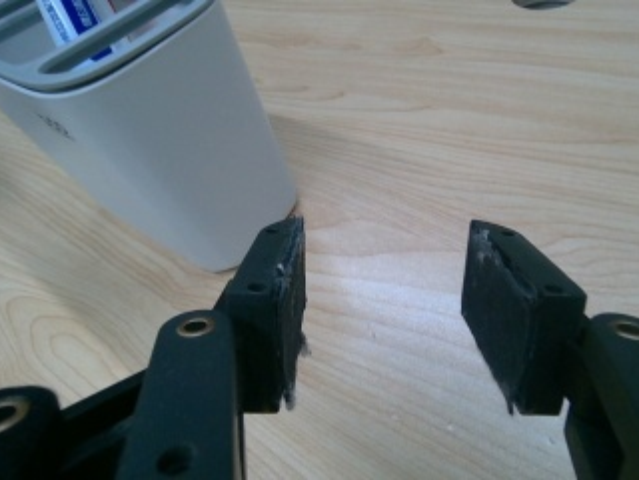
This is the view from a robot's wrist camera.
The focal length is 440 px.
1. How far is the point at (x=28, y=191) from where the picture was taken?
13.3 in
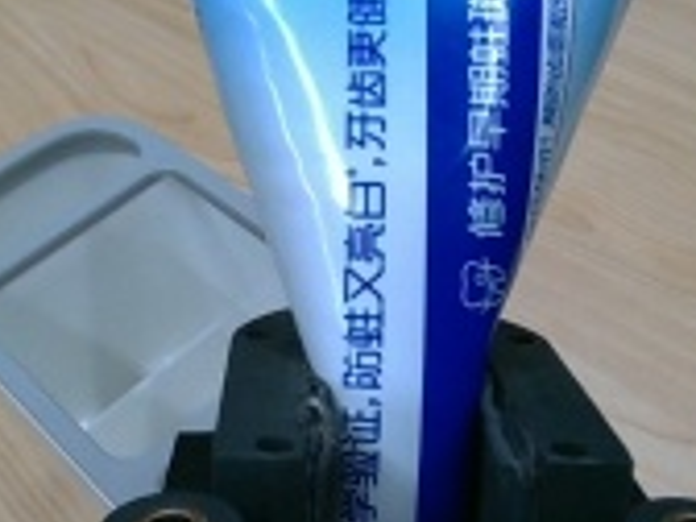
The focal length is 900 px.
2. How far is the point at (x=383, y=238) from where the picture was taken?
3.1 in
